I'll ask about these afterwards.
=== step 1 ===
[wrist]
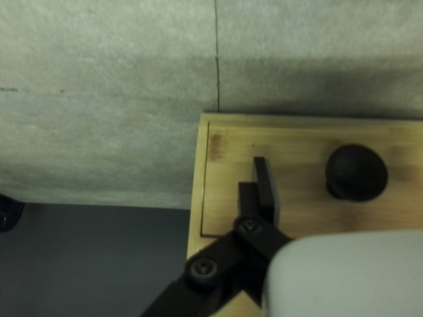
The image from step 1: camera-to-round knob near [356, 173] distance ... 0.16 m
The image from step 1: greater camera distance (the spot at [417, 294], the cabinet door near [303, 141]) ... The cabinet door near [303, 141]
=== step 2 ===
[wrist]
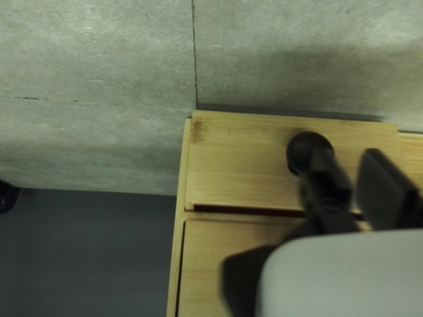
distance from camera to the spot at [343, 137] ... 0.23 m
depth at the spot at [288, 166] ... 0.22 m
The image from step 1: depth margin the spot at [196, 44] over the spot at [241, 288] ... 0.04 m
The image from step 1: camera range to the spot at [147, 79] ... 0.18 m
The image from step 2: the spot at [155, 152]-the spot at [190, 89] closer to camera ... The spot at [190, 89]
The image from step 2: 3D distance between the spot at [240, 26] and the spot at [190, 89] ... 0.07 m
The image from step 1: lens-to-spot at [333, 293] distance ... 0.07 m
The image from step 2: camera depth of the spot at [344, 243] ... 0.08 m
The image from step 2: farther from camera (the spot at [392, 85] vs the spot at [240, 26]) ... The spot at [392, 85]
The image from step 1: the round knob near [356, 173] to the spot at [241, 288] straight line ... 0.09 m
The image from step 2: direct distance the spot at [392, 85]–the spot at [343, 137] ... 0.05 m
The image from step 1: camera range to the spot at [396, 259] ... 0.07 m
